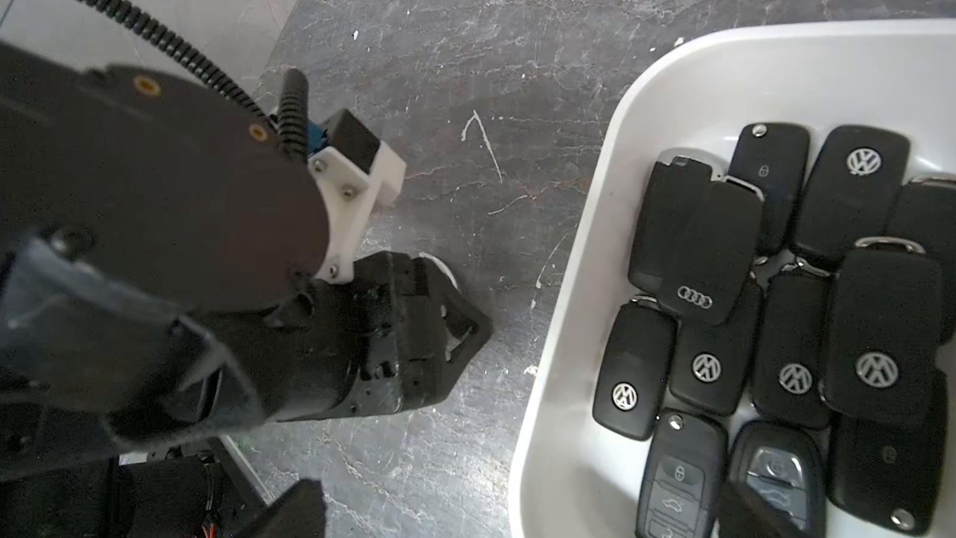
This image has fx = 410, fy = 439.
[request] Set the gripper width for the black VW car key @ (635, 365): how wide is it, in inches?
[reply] 1.3 inches
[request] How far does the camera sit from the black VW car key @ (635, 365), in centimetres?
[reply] 21.1 centimetres
